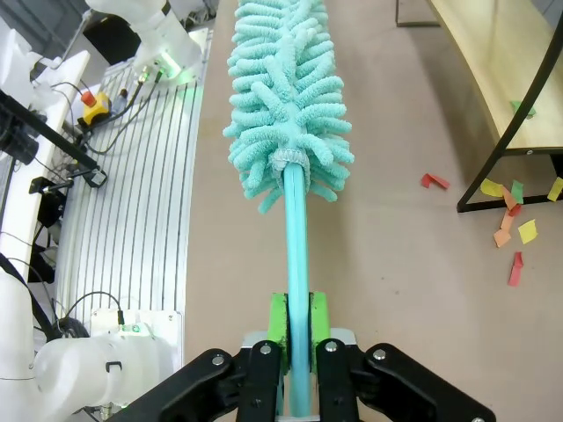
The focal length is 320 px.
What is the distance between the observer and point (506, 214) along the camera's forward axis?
366mm

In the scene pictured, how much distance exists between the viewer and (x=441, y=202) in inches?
15.68

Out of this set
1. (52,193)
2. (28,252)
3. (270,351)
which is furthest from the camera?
(52,193)

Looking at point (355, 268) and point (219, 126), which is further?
point (219, 126)

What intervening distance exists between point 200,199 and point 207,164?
6.1 cm

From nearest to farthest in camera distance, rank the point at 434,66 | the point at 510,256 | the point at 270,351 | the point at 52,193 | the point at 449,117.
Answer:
the point at 270,351, the point at 510,256, the point at 449,117, the point at 434,66, the point at 52,193

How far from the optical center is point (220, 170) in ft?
1.628

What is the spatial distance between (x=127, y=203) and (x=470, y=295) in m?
0.710

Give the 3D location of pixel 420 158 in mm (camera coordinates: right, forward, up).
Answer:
(203, 425, 86)

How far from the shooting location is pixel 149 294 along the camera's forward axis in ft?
1.974

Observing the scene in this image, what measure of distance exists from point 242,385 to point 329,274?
1.034ft

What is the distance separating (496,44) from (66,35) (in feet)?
13.151

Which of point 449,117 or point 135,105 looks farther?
point 135,105

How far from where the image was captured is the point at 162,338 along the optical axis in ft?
1.846

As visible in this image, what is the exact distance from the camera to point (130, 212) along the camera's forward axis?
0.686 m

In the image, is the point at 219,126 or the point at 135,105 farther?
the point at 135,105

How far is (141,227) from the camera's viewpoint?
664mm

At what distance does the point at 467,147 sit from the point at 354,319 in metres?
0.303

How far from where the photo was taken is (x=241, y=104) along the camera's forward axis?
0.538 feet

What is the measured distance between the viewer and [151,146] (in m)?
0.739

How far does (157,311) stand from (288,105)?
55.0 cm

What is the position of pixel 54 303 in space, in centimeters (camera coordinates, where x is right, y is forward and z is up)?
(-58.8, 66.4, -22.4)

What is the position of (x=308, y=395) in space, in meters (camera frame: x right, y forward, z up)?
(0.013, 0.127, -0.079)
